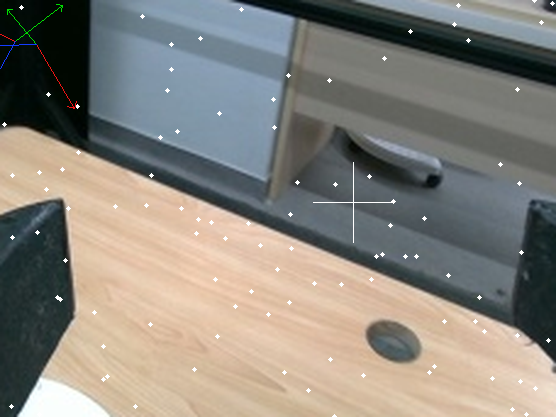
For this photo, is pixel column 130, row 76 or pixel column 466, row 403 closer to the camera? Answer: pixel column 466, row 403
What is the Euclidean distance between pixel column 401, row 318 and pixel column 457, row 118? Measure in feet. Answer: 3.3
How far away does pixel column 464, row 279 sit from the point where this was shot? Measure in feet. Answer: 5.1
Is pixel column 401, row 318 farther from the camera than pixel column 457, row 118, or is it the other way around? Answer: pixel column 457, row 118
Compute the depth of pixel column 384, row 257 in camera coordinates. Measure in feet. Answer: 5.2
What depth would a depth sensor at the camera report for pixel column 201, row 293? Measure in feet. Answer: 1.6
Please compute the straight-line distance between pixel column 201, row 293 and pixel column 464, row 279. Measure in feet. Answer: 4.0
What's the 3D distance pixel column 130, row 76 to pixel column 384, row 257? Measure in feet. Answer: 3.2
